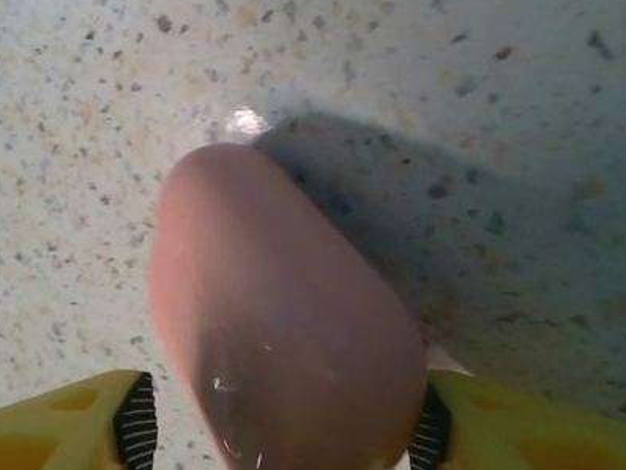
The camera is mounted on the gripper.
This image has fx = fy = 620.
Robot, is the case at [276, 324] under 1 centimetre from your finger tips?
No
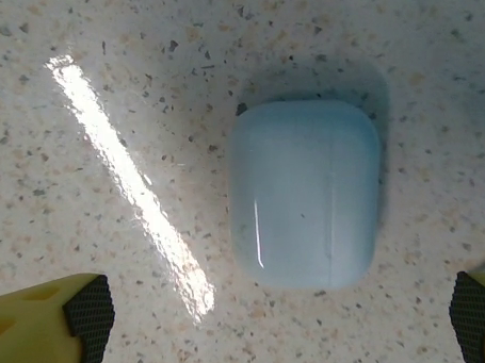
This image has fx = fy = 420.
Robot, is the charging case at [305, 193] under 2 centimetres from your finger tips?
No
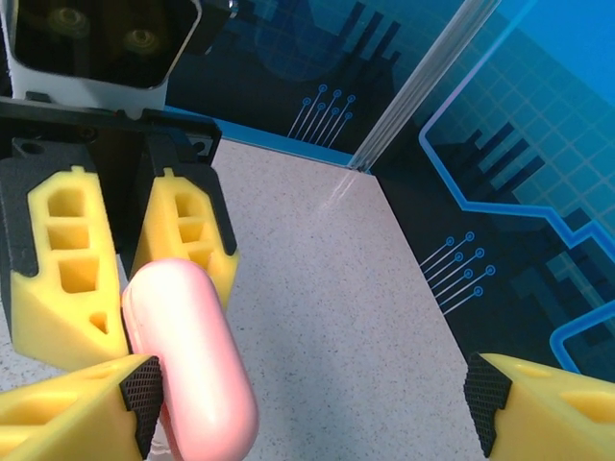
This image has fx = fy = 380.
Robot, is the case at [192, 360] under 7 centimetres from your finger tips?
Yes
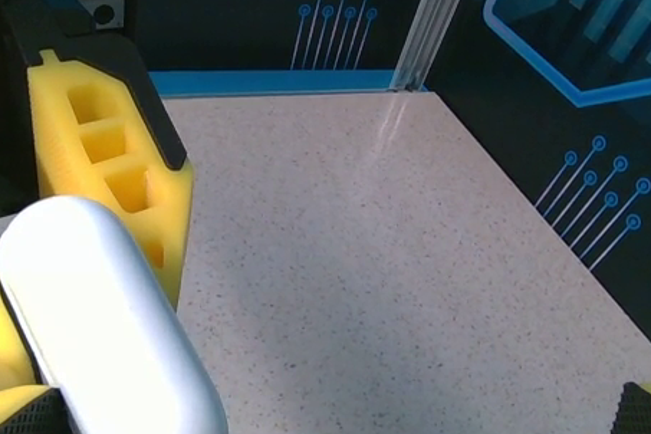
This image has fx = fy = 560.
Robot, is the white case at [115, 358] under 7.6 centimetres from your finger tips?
Yes
